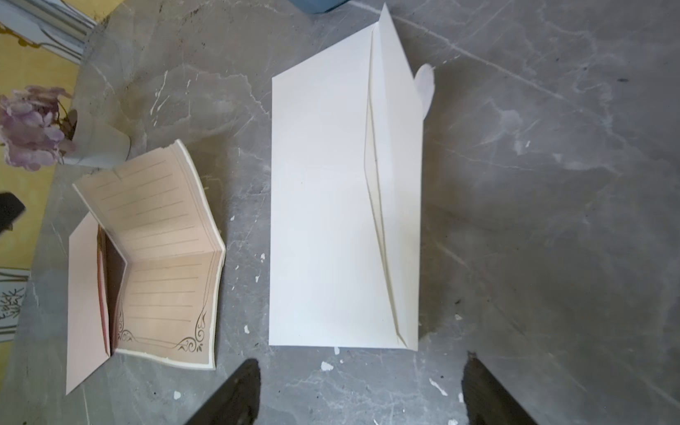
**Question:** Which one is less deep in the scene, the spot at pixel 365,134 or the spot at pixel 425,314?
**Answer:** The spot at pixel 425,314

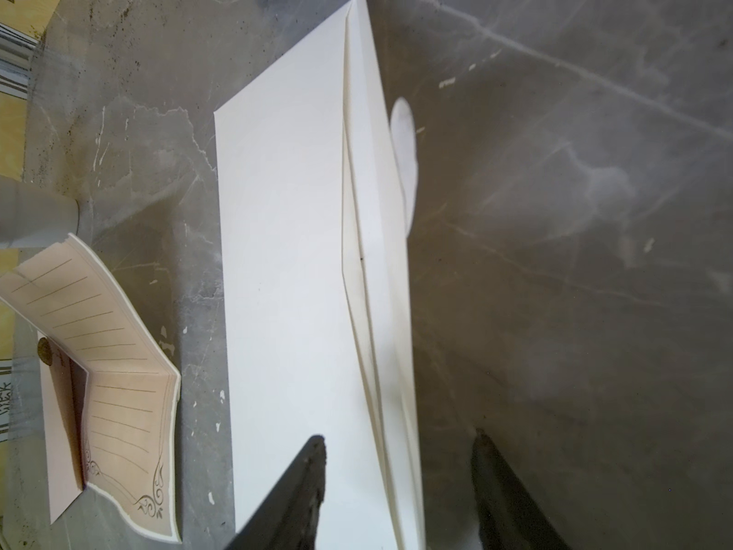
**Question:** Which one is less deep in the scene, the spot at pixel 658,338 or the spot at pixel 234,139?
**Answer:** The spot at pixel 658,338

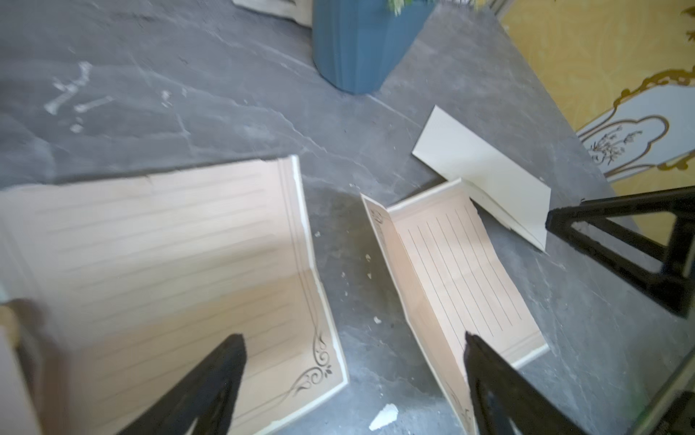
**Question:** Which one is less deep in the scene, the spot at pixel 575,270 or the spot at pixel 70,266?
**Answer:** The spot at pixel 70,266

